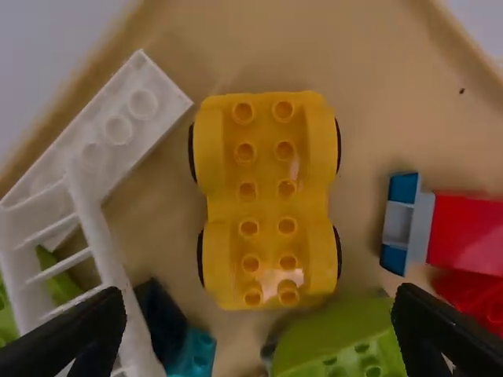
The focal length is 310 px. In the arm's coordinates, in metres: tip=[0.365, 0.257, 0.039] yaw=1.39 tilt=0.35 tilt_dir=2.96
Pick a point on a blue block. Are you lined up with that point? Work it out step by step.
Blue block: at (402, 190)
Going straight down, the gripper lands at: (259, 267)
Gap right in the image ~ 0.068 m
Gap up in the image ~ 0.030 m
Image right, in the arm's axes = (cos(yaw), sin(yaw)) = (cos(1.39), sin(1.39)) = (0.180, 0.984)
Image up, in the arm's axes = (-sin(yaw), cos(yaw)) = (-0.984, 0.180)
Move = gap right * image right + gap up * image up = 0.068 * (0.180, 0.984) + 0.030 * (-0.984, 0.180) = (-0.017, 0.072) m
Goal = tip + move = (0.365, 0.257) + (-0.017, 0.072) = (0.348, 0.329) m
Distance to move = sqrt((-0.017)**2 + 0.072**2) = 0.074 m
Lined up (within 0.02 m)? 0.074 >= 0.02, so no
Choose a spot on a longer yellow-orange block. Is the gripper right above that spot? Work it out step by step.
Longer yellow-orange block: at (266, 148)
Going straight down, the gripper lands at: (259, 267)
Gap right in the image ~ 0.003 m
Gap up in the image ~ 0.048 m
Image right, in the arm's axes = (cos(yaw), sin(yaw)) = (cos(1.39), sin(1.39)) = (0.180, 0.984)
Image up, in the arm's axes = (-sin(yaw), cos(yaw)) = (-0.984, 0.180)
Move = gap right * image right + gap up * image up = 0.003 * (0.180, 0.984) + 0.048 * (-0.984, 0.180) = (-0.047, 0.012) m
Goal = tip + move = (0.365, 0.257) + (-0.047, 0.012) = (0.318, 0.269) m
Distance to move = sqrt((-0.047)**2 + 0.012**2) = 0.049 m
Lined up (within 0.02 m)? 0.049 >= 0.02, so no
